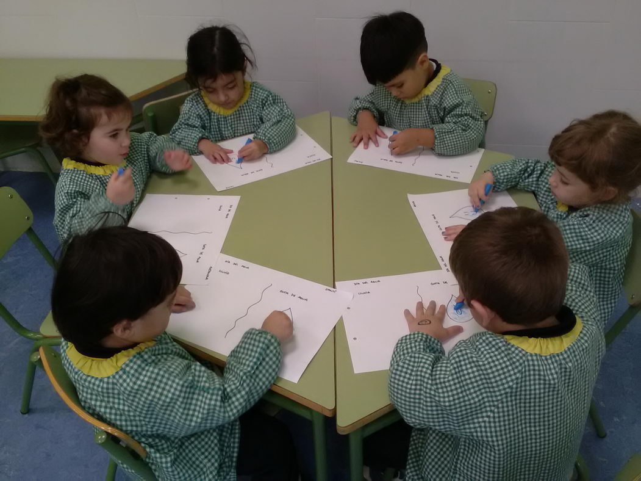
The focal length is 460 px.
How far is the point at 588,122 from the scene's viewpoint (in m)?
1.19

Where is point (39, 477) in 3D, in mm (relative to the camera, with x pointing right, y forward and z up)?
(-964, 1588, -812)

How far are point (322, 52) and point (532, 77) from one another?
106 cm

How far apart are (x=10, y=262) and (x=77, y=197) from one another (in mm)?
1381

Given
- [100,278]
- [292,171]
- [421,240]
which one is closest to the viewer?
[100,278]

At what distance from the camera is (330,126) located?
185cm

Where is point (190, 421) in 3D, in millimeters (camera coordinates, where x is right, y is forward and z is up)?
(-257, 915, -358)

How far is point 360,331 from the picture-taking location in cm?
102

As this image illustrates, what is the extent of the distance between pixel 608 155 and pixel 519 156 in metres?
1.54

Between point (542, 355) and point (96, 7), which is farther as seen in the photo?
point (96, 7)

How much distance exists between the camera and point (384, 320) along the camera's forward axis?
1046 mm

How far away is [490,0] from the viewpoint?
2.12 metres

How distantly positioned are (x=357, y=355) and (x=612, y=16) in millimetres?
2108

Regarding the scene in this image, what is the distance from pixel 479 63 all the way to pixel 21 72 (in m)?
2.34

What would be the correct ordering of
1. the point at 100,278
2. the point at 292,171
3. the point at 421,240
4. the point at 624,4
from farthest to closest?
1. the point at 624,4
2. the point at 292,171
3. the point at 421,240
4. the point at 100,278

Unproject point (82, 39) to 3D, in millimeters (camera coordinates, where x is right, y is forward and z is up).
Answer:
(-1271, 2465, 1071)

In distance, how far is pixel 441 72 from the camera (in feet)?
5.72

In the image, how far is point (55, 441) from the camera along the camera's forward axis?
5.51 ft

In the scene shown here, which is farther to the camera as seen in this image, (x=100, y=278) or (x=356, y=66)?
(x=356, y=66)

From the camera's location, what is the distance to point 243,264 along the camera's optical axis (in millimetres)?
1204

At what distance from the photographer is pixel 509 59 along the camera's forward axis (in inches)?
89.8

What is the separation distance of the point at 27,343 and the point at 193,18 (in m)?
1.71

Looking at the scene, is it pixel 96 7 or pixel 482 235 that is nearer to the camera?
pixel 482 235
